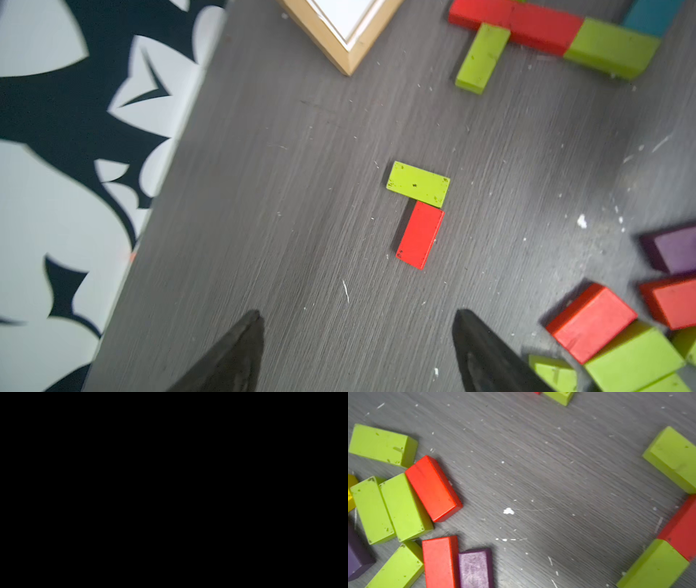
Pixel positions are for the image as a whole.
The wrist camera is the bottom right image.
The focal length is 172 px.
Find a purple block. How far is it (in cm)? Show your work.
Pixel: (477, 578)
Opposite edges: (460, 584), (493, 581)
Span in pixels = sqrt((493 - 460)^2 + (584 - 581)^2) = 33 px
Actual span: about 3.1 cm
Distance from the camera = focal length * actual span / span in pixels = 172 * 3.1 / 33 = 16.2 cm
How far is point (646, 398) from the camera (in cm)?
17.2
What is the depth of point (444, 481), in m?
0.172
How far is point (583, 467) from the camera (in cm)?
17.4
